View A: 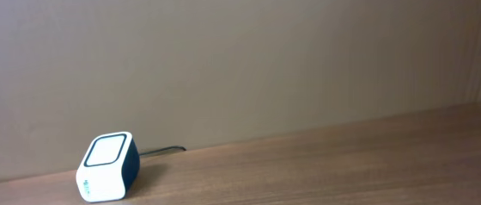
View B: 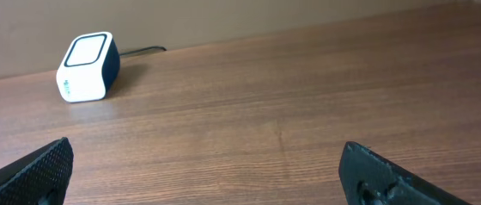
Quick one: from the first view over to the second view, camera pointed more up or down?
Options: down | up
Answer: down
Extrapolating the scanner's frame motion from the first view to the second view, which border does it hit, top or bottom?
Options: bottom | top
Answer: top
